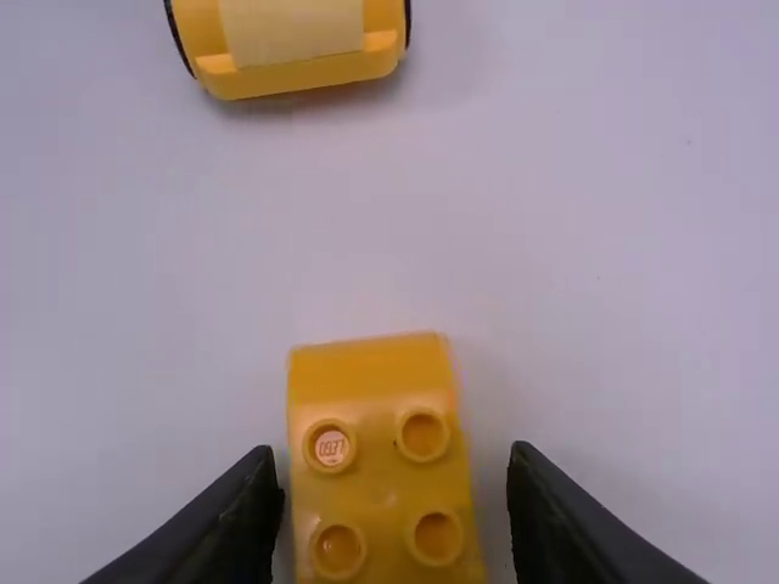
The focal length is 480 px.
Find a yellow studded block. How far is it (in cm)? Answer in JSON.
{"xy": [382, 505], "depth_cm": 7.8}
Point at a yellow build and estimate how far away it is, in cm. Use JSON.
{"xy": [245, 48], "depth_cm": 11.2}
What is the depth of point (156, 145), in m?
0.132
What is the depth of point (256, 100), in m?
0.137
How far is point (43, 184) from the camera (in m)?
0.128
